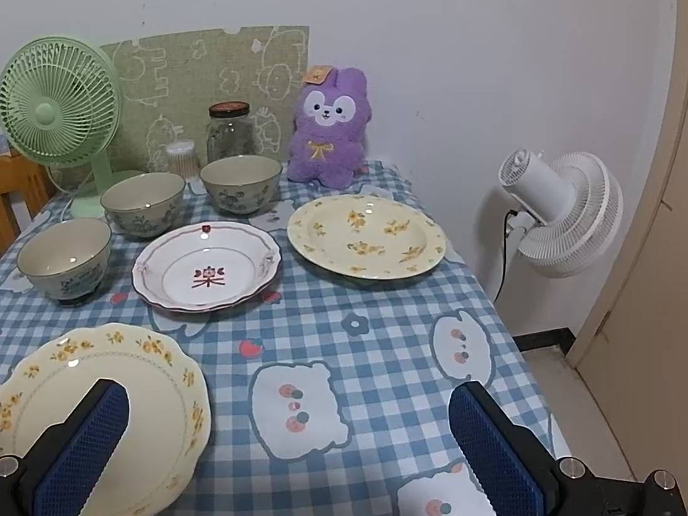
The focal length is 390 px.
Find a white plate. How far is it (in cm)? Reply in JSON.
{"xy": [209, 266], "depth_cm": 47.9}
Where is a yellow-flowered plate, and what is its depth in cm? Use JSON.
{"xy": [352, 235], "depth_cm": 53.3}
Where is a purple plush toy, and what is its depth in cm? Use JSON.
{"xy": [334, 110], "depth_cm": 61.8}
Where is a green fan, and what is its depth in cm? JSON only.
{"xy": [59, 93], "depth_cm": 42.6}
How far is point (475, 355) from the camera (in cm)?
35.9
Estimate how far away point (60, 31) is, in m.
0.540
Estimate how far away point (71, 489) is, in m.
0.071
